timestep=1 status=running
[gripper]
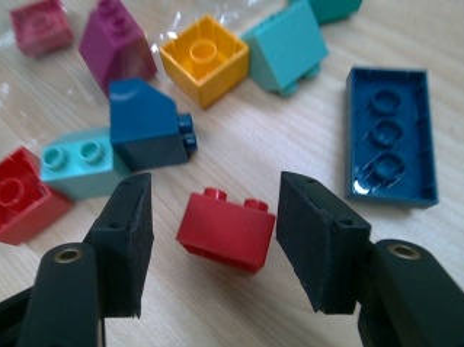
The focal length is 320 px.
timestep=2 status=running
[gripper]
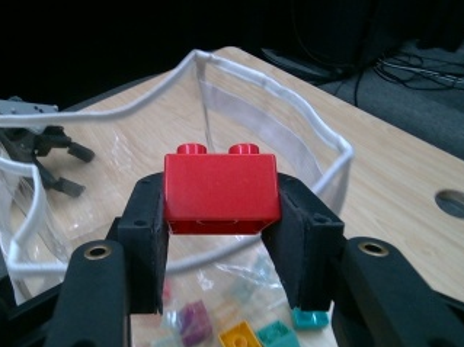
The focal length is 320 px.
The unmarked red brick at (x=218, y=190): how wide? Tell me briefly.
Approximately 2.4 centimetres.
